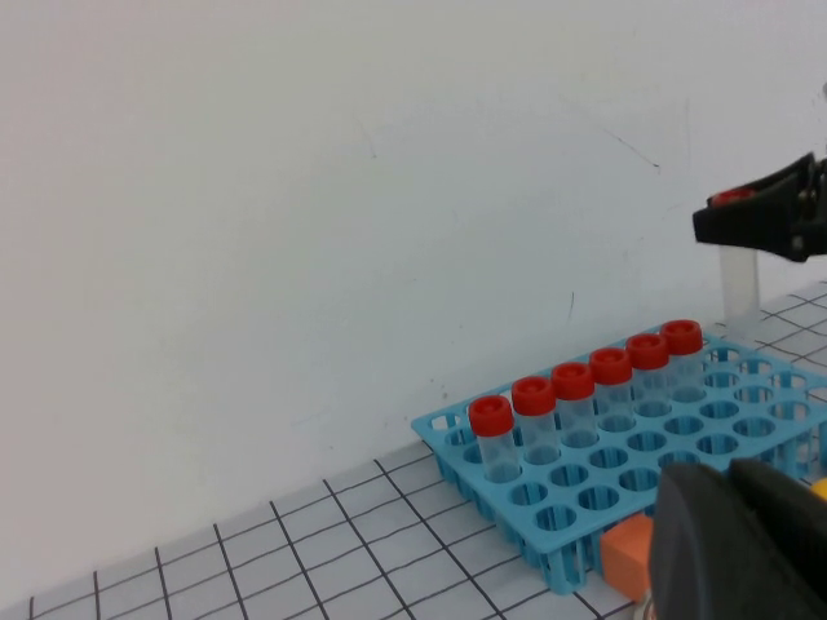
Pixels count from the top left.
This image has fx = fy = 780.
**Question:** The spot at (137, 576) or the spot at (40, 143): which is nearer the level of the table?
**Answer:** the spot at (137, 576)

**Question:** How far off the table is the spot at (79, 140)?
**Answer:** about 322 mm

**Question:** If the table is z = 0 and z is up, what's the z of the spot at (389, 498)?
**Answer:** about 0 mm

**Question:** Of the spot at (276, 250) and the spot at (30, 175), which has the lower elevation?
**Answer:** the spot at (276, 250)

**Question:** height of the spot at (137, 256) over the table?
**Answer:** about 234 mm

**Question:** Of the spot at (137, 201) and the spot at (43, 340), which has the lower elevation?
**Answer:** the spot at (43, 340)

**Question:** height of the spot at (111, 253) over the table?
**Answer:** about 241 mm

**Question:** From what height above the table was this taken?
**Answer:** about 354 mm

